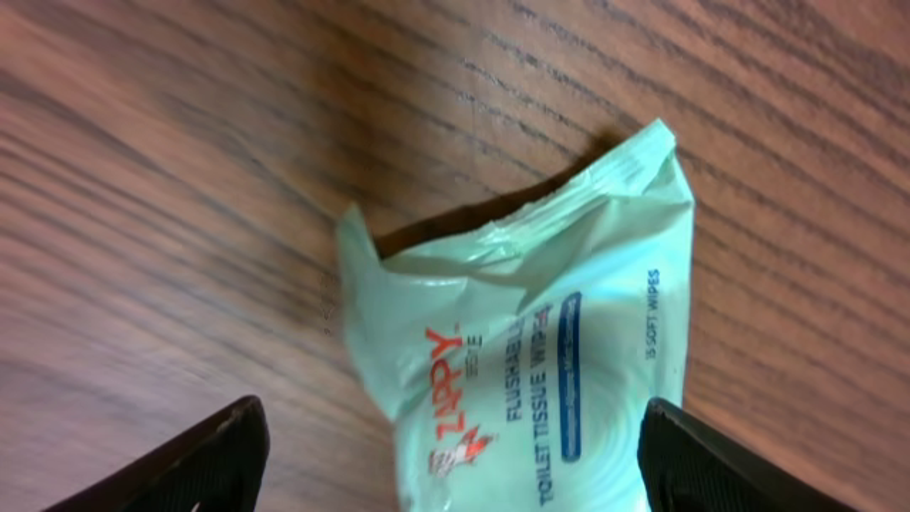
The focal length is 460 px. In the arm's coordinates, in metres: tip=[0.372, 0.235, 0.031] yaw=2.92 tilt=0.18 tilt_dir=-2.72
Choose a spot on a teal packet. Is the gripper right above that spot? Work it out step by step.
Teal packet: at (516, 322)
Going straight down, the gripper lands at: (436, 356)
Gap right in the picture ≈ 0.020 m
Gap up in the picture ≈ 0.010 m
Picture right, in the arm's axes = (cos(yaw), sin(yaw)) = (cos(2.92), sin(2.92)) = (-0.976, 0.220)
Picture up, in the arm's axes = (-sin(yaw), cos(yaw)) = (-0.220, -0.976)
Move = gap right · picture right + gap up · picture up = 0.020 · (-0.976, 0.220) + 0.010 · (-0.220, -0.976) = (-0.022, -0.005) m
New position = tip + move = (0.372, 0.235) + (-0.022, -0.005) = (0.350, 0.230) m
Length of the move = √((-0.022)² + (-0.005)²) = 0.023 m
Lined up (within 0.02 m)? 0.023 ≥ 0.02, so no
